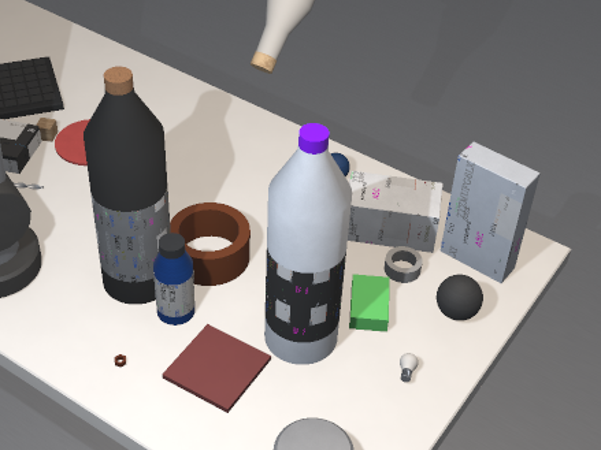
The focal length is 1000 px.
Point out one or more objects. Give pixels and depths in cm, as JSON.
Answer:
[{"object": "box", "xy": [394, 211], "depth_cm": 128.3}, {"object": "ball", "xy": [459, 297], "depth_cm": 119.9}]

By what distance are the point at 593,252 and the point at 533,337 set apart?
34.2 cm

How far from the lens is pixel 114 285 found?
1220mm

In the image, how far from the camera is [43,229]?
1.324m

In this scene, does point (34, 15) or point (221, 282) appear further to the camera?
point (34, 15)

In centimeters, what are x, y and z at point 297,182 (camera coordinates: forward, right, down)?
(101.0, -0.3, -4.3)

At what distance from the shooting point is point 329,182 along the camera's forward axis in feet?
3.324

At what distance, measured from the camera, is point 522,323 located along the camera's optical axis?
49.55 inches

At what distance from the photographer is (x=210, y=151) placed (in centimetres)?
145.5

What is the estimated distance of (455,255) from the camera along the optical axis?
4.296 ft

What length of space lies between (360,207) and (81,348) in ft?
1.274

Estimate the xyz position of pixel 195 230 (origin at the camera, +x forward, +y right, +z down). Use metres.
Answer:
(1.311, -0.138, 0.007)

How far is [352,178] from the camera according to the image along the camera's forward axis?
1.326m

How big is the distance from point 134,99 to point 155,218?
0.153 meters

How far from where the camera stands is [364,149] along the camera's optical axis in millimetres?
2731

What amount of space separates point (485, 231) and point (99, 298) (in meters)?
0.486

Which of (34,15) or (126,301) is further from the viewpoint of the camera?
(34,15)
